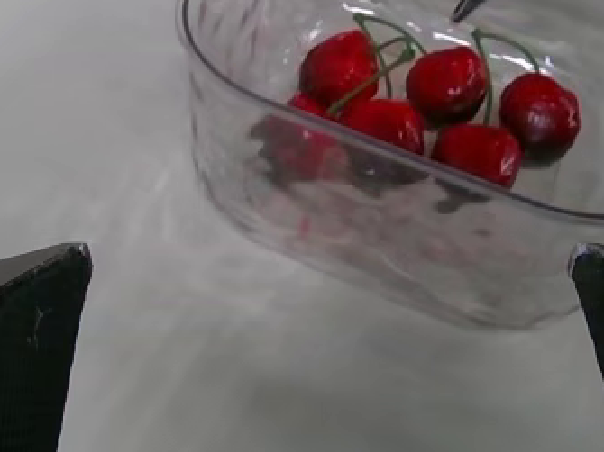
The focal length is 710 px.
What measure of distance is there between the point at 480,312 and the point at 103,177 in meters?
0.134

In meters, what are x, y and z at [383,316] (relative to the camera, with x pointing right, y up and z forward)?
(0.025, -0.028, 0.225)

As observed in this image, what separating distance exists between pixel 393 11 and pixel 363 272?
5.17 inches

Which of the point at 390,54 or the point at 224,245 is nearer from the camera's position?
the point at 224,245

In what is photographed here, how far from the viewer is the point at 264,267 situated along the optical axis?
0.230 metres

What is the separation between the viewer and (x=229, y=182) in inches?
9.55

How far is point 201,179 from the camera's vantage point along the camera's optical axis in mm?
246

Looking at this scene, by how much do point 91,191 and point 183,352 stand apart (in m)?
0.068

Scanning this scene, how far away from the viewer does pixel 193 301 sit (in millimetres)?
220

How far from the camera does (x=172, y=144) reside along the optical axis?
25.3cm

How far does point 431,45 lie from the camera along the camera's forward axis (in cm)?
29.9

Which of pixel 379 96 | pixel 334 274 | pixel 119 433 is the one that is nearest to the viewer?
pixel 119 433

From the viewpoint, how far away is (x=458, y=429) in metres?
0.205

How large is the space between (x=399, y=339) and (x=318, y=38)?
0.135m

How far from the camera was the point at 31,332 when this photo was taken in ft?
0.253

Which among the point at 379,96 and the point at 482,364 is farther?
the point at 379,96

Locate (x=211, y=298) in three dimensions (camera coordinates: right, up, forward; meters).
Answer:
(-0.028, -0.023, 0.222)

